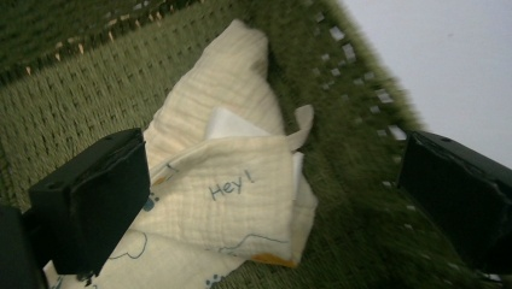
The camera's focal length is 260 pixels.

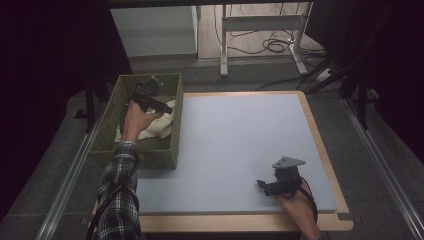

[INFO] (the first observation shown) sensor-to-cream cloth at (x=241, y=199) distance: 7.8 in
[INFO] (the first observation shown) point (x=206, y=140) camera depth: 7.9 in
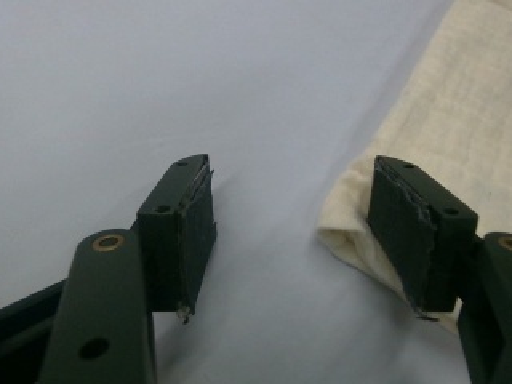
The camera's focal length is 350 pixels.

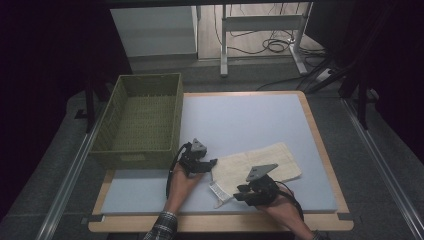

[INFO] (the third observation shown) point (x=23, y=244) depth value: 4.1 in
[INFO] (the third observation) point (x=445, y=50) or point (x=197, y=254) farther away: point (x=445, y=50)
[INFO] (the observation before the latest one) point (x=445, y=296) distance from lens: 2.7 in
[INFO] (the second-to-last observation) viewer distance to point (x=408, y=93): 5.2 in
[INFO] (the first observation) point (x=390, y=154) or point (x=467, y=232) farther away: point (x=390, y=154)
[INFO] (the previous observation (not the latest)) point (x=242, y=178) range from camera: 4.6 in
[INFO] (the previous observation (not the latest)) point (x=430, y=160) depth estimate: 4.2 in
